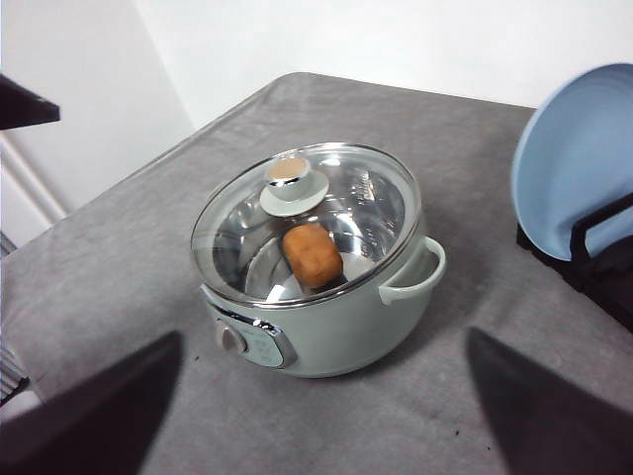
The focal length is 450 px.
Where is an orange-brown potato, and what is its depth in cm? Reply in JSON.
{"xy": [313, 256], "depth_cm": 46.7}
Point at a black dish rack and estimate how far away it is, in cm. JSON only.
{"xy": [603, 277], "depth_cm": 46.1}
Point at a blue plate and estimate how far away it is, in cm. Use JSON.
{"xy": [572, 167], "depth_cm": 46.8}
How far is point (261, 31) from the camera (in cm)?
108.4
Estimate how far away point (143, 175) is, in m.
0.885
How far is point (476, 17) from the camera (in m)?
0.716
